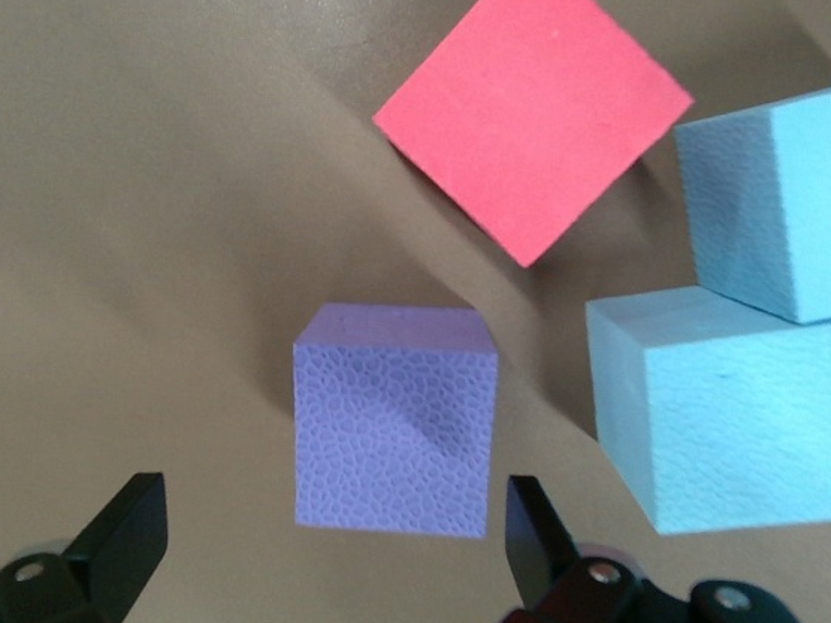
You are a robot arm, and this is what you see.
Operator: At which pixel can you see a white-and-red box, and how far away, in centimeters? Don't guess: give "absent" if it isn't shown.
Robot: absent
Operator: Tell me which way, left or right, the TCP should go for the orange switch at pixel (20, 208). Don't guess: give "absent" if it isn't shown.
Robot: absent
